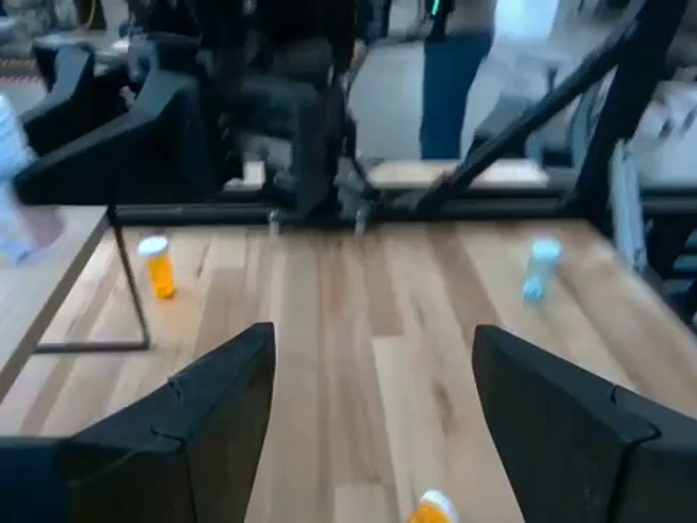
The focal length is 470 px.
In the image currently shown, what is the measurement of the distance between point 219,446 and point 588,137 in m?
0.655

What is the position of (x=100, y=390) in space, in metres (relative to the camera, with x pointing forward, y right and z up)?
(0.388, -0.208, -0.108)

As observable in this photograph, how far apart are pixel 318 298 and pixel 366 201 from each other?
0.556 ft

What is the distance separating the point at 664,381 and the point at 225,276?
438mm

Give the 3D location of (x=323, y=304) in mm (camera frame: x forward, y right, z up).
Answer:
(488, -27, -45)

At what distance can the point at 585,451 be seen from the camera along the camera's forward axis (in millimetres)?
68

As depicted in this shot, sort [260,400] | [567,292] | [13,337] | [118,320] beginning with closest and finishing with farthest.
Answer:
[260,400]
[13,337]
[118,320]
[567,292]

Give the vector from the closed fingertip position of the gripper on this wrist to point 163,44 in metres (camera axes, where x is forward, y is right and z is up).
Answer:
(0.076, -0.082, 0.107)

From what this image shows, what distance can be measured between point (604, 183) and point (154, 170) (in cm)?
58.8

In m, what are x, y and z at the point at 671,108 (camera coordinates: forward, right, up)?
(3.484, 2.380, 1.128)

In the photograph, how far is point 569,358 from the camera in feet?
1.437

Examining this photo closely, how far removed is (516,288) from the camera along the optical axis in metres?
0.521

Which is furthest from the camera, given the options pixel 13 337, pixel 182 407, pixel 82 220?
pixel 82 220

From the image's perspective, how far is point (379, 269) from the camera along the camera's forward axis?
0.540 meters

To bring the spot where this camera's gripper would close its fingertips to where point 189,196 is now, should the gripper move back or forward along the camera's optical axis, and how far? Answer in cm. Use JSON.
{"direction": "forward", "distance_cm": 9.6}

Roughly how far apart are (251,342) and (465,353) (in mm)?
375

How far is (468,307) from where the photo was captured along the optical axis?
19.39 inches

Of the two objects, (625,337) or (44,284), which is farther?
(625,337)

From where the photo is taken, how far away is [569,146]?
1.793m

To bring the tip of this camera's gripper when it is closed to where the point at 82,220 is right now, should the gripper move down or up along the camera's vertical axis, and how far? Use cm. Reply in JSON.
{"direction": "up", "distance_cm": 4.9}

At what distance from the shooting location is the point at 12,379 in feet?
0.735

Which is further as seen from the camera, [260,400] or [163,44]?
[163,44]

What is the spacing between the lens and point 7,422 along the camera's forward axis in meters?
0.360

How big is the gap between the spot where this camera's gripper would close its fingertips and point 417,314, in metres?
0.376

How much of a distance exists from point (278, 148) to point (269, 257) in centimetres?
34.8

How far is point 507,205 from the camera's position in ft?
2.086

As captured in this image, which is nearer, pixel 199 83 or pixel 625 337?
pixel 199 83
